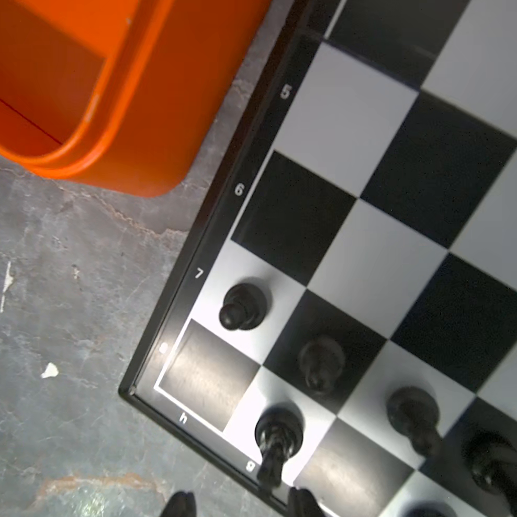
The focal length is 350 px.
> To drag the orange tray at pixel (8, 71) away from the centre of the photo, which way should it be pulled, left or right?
Left
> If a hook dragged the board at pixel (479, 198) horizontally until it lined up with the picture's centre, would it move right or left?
Left
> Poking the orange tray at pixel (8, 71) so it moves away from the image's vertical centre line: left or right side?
Right
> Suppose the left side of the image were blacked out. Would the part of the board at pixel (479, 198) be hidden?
No
